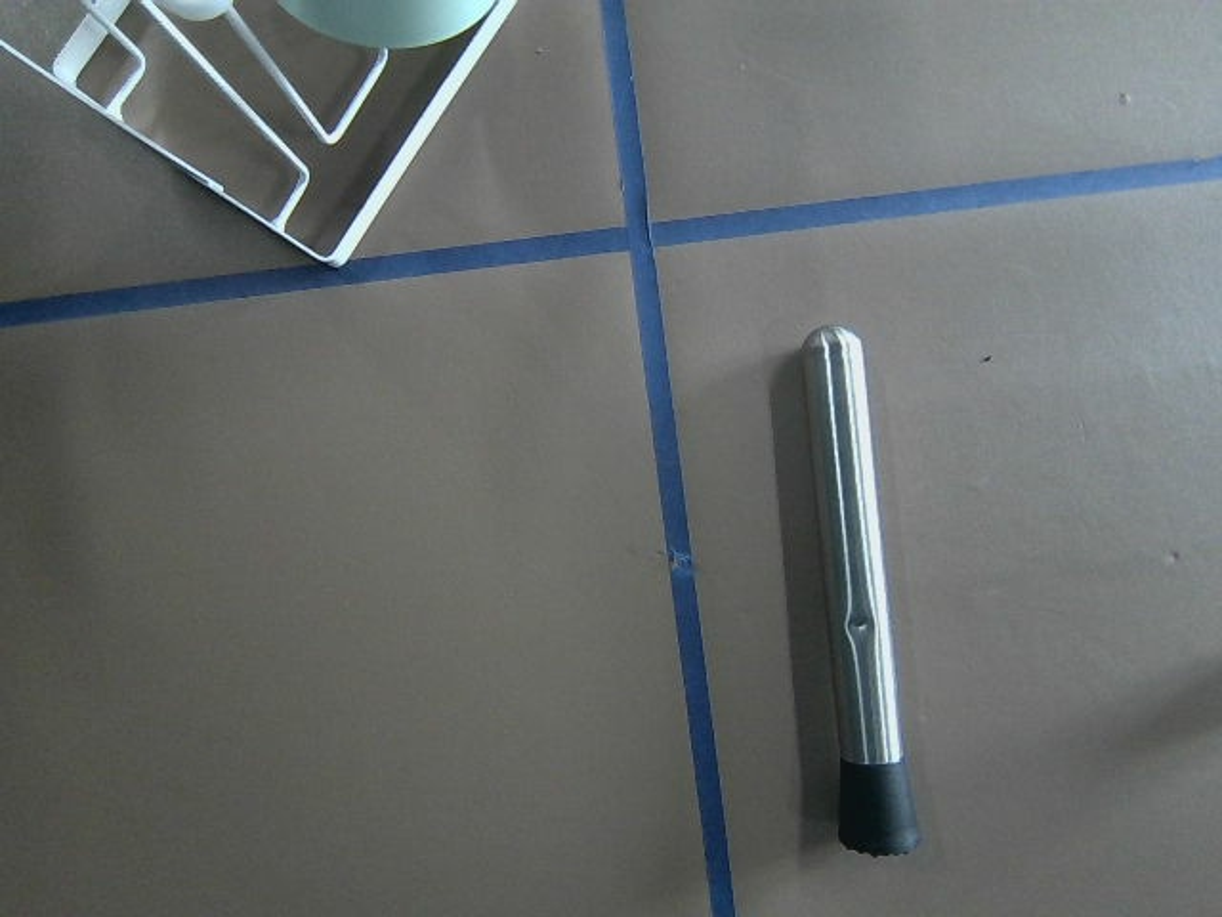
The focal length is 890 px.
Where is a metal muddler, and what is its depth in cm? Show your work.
Location: (875, 791)
Edges: (840, 328), (880, 854)
Size in the image = sqrt((880 - 840)^2 + (854 - 328)^2) = 528 px
Physical size: about 20.8 cm
Distance = focal length * physical size / size in the image = 890 * 20.8 / 528 = 35.1 cm
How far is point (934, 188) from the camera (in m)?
0.364
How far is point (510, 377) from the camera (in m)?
0.361
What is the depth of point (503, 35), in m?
0.356
